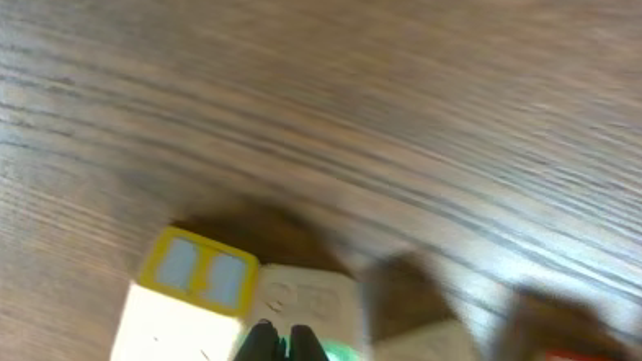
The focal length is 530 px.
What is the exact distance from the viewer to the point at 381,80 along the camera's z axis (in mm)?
136

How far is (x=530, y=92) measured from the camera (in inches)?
5.36

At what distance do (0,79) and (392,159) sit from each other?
11.0 cm

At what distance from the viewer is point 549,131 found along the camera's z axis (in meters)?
0.141

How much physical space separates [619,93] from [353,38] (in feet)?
0.221

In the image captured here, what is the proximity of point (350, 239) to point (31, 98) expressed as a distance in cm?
9.9

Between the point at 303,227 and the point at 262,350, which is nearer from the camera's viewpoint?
the point at 262,350

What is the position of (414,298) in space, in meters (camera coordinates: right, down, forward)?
(0.028, 0.035, 0.164)

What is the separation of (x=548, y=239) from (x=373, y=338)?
6.0 cm

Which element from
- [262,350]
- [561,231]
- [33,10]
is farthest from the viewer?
[561,231]

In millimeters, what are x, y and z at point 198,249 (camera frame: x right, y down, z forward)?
(-35, 19, 149)

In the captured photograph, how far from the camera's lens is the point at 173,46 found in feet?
0.438

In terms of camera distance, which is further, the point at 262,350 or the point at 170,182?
the point at 170,182

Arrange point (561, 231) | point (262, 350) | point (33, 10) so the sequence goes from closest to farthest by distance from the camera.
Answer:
point (262, 350), point (33, 10), point (561, 231)

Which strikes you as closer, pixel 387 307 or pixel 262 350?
pixel 262 350

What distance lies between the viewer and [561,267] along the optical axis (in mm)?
158

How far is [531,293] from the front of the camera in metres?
0.162

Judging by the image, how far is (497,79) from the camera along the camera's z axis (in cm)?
13.5

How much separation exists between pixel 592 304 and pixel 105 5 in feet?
0.526

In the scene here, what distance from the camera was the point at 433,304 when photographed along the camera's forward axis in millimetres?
165

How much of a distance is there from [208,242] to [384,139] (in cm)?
5.8

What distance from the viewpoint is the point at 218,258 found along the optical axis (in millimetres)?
149

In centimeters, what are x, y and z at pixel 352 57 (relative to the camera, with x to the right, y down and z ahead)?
(0.8, -3.1, 13.4)
